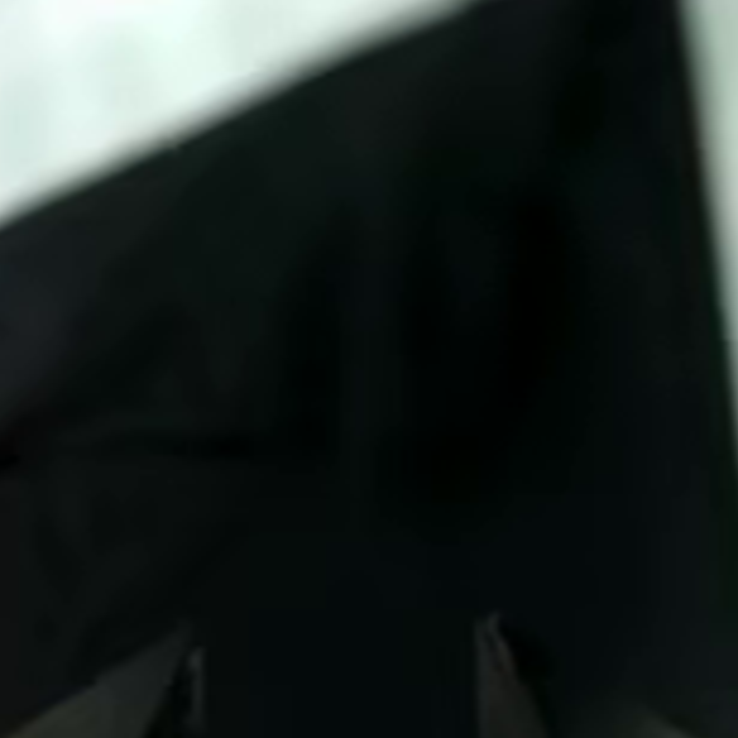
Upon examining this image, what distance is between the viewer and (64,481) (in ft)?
1.50

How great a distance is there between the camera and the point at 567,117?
1.072ft

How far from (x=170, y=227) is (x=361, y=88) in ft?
0.34

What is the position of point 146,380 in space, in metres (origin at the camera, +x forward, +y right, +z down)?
(0.431, -0.088, 0.005)

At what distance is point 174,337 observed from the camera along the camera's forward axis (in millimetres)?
423

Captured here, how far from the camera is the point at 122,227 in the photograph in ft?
1.47

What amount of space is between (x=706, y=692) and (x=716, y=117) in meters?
0.16

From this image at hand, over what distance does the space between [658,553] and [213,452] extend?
0.571 ft

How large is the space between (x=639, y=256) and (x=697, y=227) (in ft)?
0.06

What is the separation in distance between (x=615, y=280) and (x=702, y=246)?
27mm

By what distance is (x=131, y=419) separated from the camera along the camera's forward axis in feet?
1.43

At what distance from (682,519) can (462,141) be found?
13.4 cm

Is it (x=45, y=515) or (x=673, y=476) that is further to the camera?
(x=45, y=515)

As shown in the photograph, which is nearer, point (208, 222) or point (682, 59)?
point (682, 59)

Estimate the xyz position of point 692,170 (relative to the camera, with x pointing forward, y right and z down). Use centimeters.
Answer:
(30.3, 8.7, -5.3)

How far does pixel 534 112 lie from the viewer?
33.3cm

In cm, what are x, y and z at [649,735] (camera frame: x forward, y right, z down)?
(14.2, 3.7, 4.8)

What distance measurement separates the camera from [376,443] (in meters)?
0.37

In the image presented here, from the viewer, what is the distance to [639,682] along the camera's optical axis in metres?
0.32

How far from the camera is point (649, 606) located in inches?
12.43
